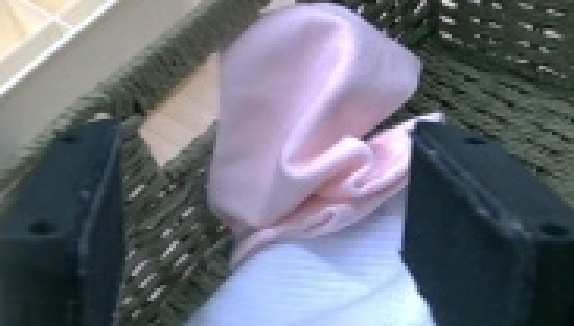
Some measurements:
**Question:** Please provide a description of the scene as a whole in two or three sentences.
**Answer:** A smooth, pink piece of fabric and a white, finely ribbed piece of fabric lie in a dark green woven basket. Two black gripper jaws are visible at the left and right, spread apart on either side of the fabric. A pale surface can be seen beyond the basket at the upper left.

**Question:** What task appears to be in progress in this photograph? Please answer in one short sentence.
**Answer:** The gripper appears to be handling fabric items in a woven basket.

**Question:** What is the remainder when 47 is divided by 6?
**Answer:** The remainder is 5.

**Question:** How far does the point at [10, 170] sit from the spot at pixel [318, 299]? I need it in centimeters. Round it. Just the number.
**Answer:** 11

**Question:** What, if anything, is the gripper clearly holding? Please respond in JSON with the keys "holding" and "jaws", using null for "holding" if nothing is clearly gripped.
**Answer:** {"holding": null, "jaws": "open"}

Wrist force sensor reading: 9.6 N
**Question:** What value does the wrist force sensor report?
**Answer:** 9.6 N

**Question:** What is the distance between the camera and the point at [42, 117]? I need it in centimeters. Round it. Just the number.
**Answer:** 29

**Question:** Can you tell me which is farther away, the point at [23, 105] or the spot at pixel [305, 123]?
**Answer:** point at [23, 105]

